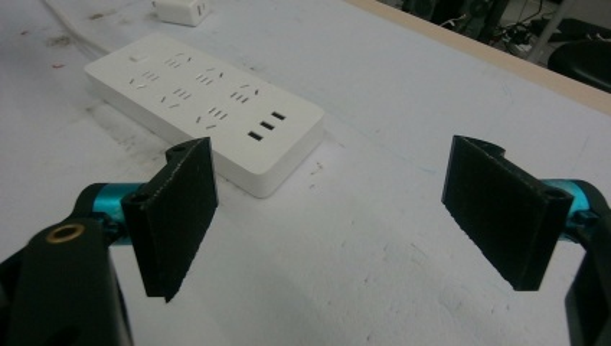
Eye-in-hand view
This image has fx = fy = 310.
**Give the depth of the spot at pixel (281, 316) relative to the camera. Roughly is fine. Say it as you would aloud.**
seven inches

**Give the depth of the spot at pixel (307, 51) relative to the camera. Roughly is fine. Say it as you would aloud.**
fourteen inches

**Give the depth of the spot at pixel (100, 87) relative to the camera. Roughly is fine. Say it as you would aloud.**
eleven inches

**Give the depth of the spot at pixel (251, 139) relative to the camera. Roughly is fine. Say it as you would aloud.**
nine inches

